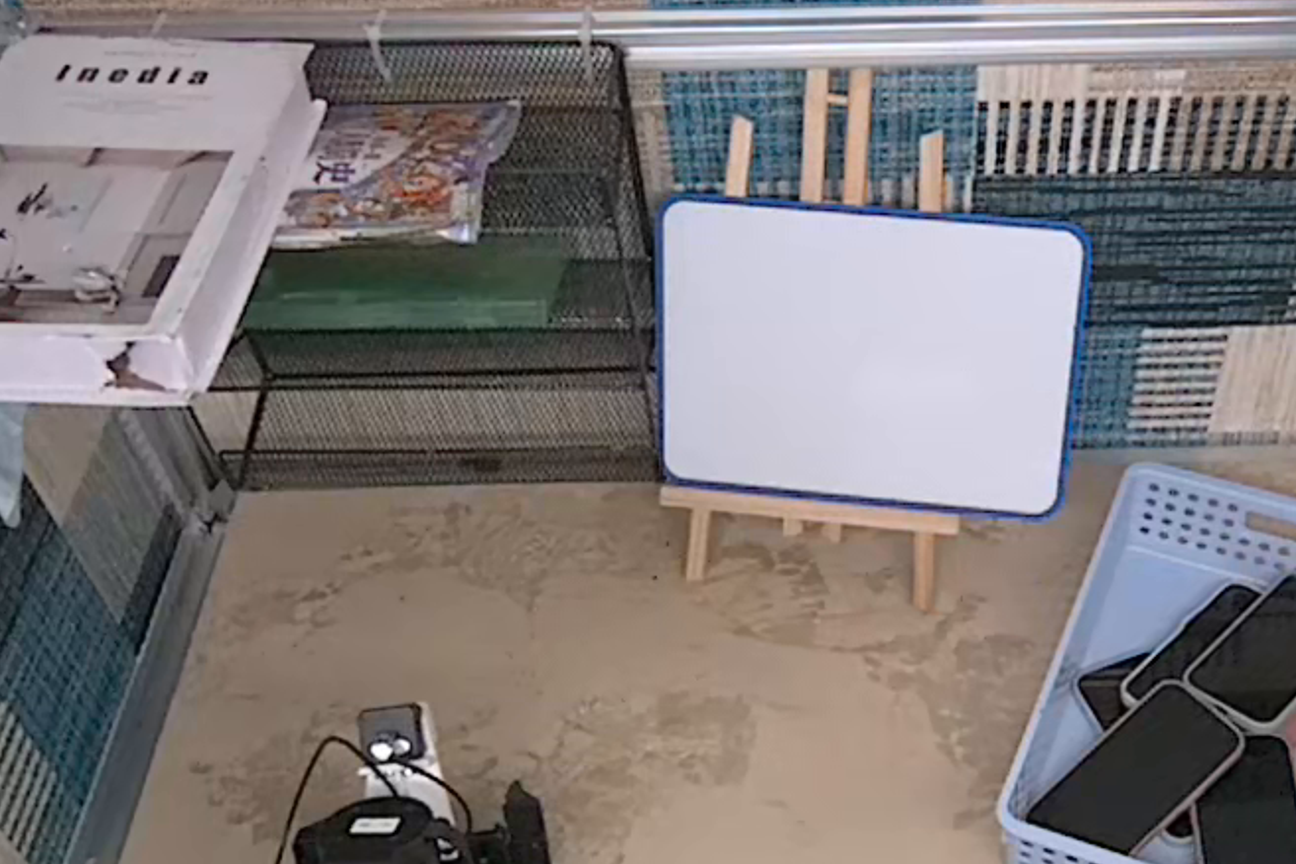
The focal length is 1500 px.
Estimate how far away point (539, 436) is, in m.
1.239
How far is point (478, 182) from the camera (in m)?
0.862
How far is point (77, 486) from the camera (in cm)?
109.2
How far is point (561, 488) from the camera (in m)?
1.218
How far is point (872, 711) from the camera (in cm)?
107.4
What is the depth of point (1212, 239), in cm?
112.1
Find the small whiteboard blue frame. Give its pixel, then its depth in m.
(920, 322), 1.392 m
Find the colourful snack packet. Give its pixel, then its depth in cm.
(413, 174), 85.8 cm
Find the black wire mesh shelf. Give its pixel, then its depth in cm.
(519, 356), 117.0 cm
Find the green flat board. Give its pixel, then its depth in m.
(494, 283), 1.086 m
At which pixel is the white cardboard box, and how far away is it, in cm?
(95, 216), 76.6 cm
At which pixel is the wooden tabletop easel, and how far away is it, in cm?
(924, 531), 109.0 cm
